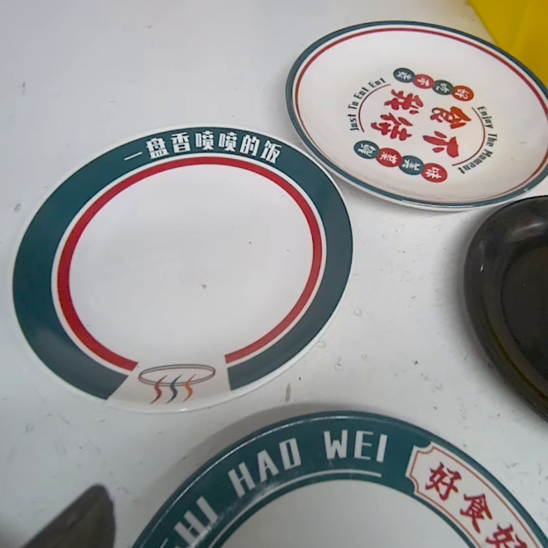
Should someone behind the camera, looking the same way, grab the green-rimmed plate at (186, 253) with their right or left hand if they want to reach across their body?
right
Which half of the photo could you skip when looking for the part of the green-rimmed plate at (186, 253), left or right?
right
